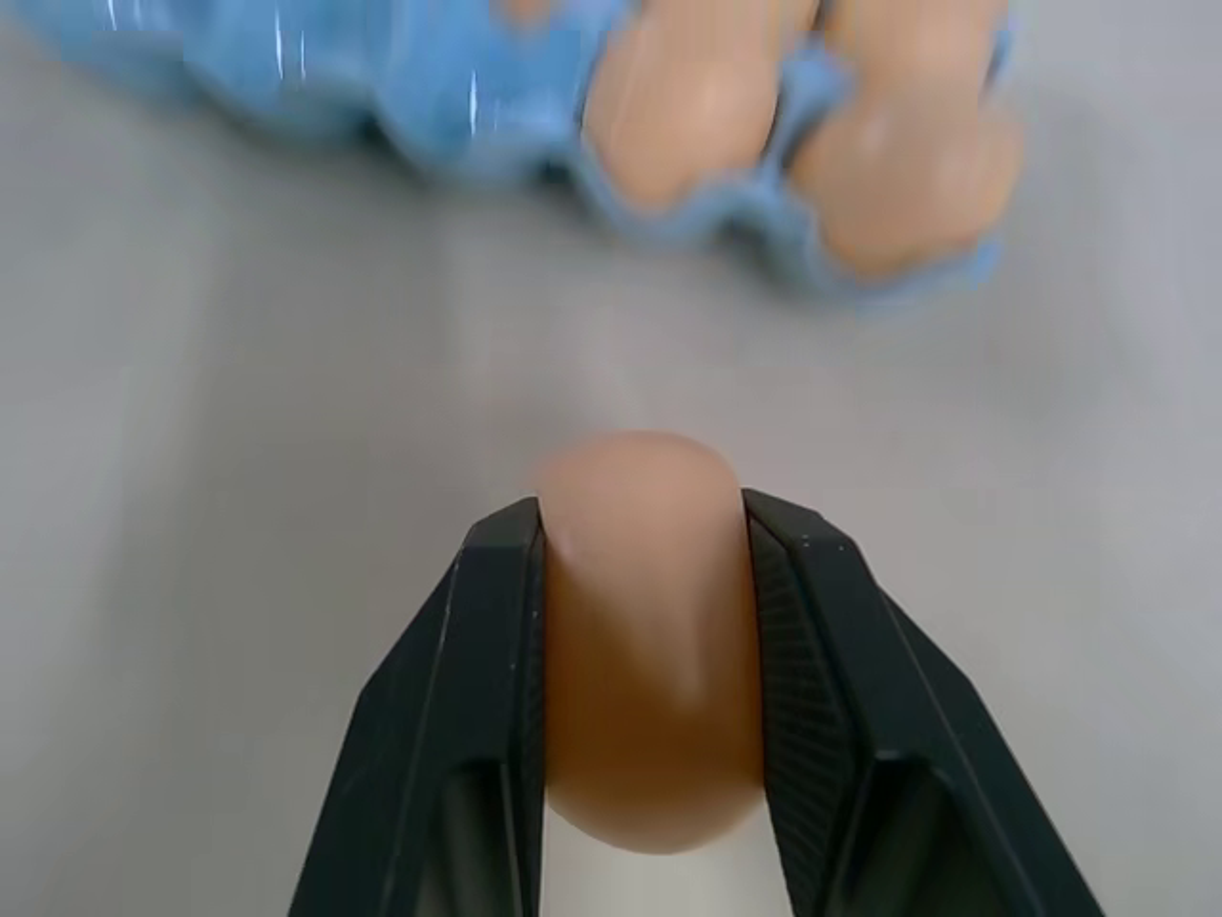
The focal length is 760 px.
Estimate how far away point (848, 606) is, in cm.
6.7
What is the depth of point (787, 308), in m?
0.174
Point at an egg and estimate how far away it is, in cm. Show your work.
Pixel: (652, 640)
Opposite edges: (641, 432), (657, 852)
Apparent size = √((657 - 641)² + (852 - 432)²) = 420 px
Physical size ≈ 4.7 cm
Depth = focal length · physical size / apparent size = 760 · 4.7 / 420 = 8.5 cm
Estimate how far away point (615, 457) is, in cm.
8.9
